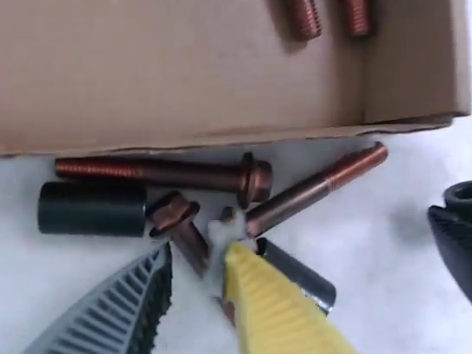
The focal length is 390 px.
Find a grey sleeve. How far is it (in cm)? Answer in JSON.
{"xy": [297, 274], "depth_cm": 15.4}
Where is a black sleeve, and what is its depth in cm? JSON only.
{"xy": [91, 209], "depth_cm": 14.2}
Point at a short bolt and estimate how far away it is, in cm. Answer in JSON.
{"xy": [173, 214], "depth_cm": 15.2}
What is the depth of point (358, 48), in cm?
17.1
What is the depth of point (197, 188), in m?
0.156
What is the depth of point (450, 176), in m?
0.185
